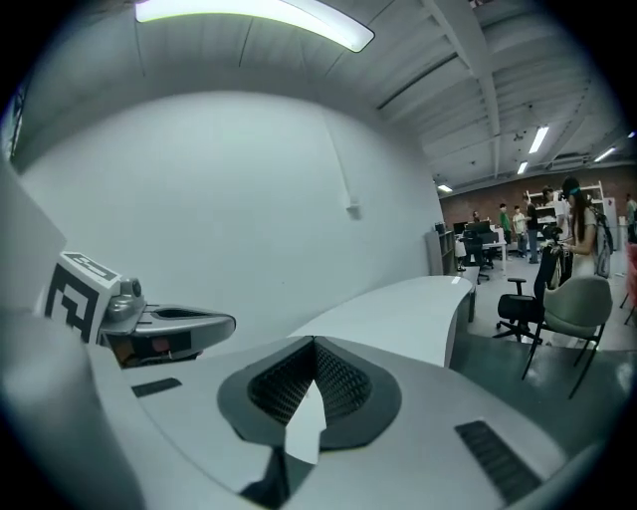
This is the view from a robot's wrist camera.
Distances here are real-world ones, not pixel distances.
spatial distance the spot at pixel column 230, row 139 to the spot at pixel column 316, row 332:
98.9 centimetres
the spot at pixel column 270, row 362 depth value:
7.0 centimetres
depth to the spot at pixel column 393, row 147:
125.4 centimetres
